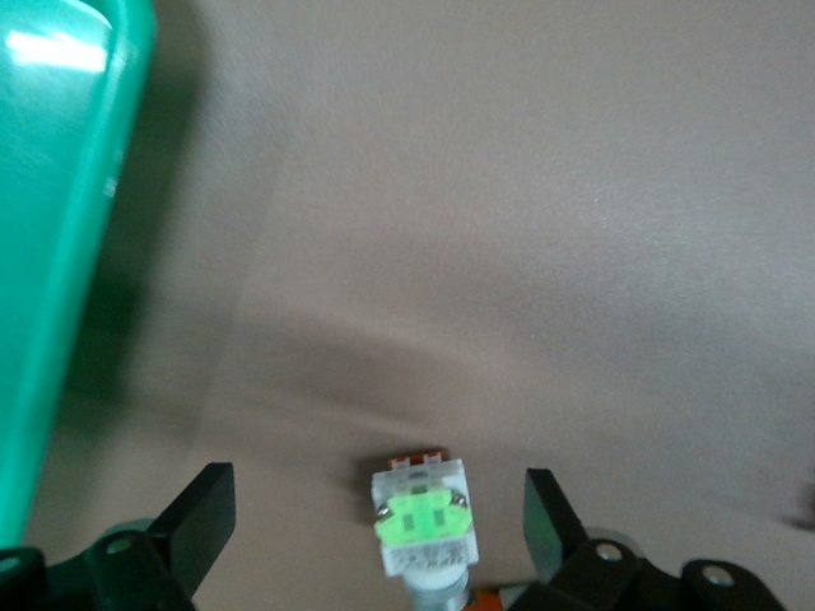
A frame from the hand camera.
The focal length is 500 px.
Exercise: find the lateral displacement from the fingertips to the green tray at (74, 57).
0.104 m left
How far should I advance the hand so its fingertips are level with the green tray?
0.015 m
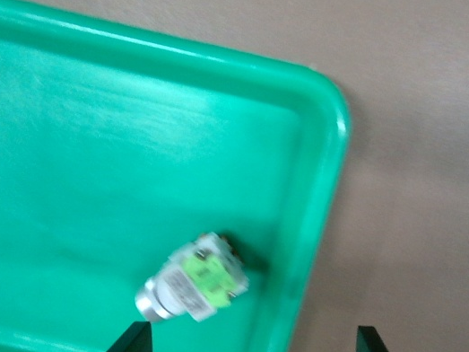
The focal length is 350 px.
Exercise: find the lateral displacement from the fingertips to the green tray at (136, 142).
0.071 m left
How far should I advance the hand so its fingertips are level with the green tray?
0.045 m
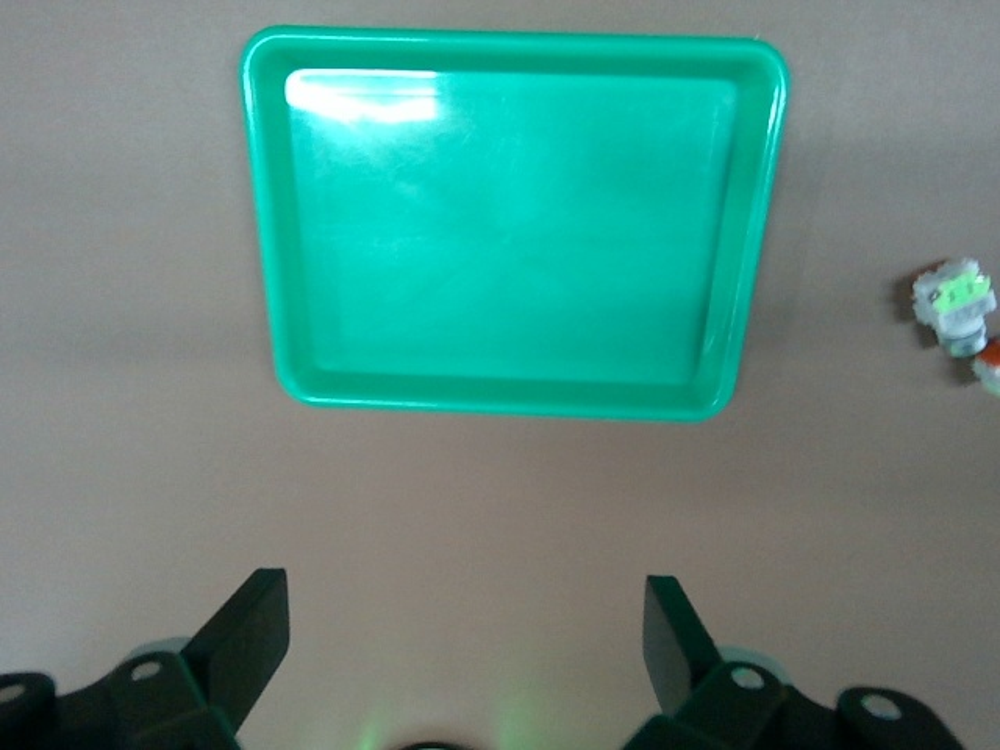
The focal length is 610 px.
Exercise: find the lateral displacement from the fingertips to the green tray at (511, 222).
0.014 m right
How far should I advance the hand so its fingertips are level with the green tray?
0.273 m
